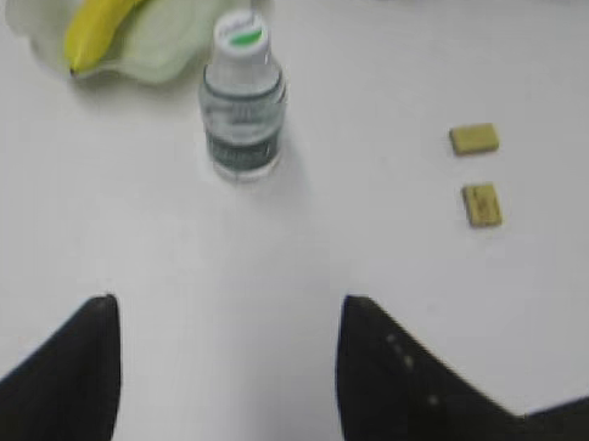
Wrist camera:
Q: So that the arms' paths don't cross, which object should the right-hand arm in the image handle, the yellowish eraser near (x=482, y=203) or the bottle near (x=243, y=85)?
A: The yellowish eraser.
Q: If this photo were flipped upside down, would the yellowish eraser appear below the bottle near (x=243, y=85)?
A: No.
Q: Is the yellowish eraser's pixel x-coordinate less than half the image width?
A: No.
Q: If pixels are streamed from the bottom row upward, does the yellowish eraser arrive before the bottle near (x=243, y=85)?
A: Yes.
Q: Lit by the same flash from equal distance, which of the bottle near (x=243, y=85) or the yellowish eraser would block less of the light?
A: The yellowish eraser.
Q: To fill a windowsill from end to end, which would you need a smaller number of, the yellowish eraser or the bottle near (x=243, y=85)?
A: The bottle.
